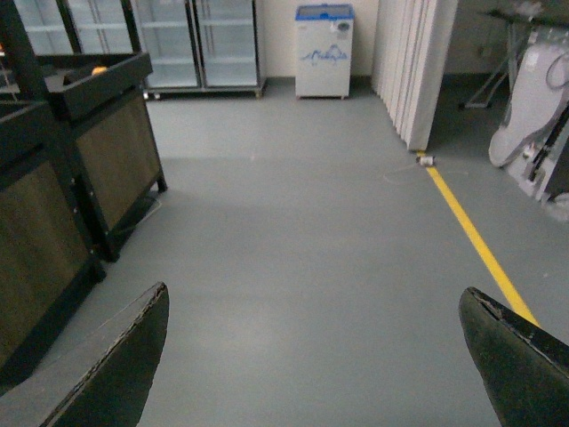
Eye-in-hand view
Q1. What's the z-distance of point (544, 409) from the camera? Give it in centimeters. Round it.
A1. Around 7 centimeters.

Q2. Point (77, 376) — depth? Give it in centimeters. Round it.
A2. It's about 6 centimeters away.

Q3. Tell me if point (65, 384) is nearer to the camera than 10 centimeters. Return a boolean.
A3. True

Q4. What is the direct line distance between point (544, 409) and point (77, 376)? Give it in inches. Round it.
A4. My estimate is 4 inches.

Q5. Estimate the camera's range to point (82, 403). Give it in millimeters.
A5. 64 millimeters.

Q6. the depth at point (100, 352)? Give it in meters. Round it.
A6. 0.07 meters from the camera.

